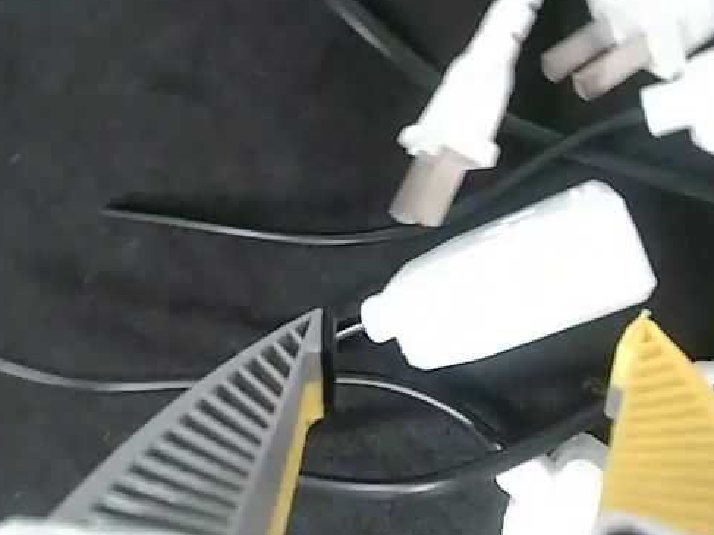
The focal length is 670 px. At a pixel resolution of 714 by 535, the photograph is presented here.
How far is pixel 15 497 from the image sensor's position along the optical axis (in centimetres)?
19.2

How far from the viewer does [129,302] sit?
6.81 inches

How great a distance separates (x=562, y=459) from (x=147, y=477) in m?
0.094

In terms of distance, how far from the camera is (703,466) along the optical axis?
88 millimetres

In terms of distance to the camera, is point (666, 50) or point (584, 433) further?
point (584, 433)

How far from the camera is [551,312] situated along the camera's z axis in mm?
130

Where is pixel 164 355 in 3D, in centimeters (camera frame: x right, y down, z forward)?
(-4.9, 2.2, 17.4)

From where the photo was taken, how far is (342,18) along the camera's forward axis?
5.84 inches

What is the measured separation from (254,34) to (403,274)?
2.63 inches

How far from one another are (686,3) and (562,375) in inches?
3.21

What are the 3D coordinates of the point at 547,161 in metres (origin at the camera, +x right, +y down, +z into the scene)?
(0.042, -0.023, 0.144)

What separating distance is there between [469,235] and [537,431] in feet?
0.169

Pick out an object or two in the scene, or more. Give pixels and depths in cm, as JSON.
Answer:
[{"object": "white outlet socket", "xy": [512, 277], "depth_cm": 12.9}, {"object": "black bench", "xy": [88, 60], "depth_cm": 16.3}, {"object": "loose two-prong plug", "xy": [461, 120], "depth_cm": 13.2}]

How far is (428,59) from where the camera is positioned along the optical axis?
0.146 meters

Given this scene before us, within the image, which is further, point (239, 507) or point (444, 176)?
point (444, 176)

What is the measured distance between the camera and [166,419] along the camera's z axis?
0.313 ft

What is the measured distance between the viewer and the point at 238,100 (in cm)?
15.7
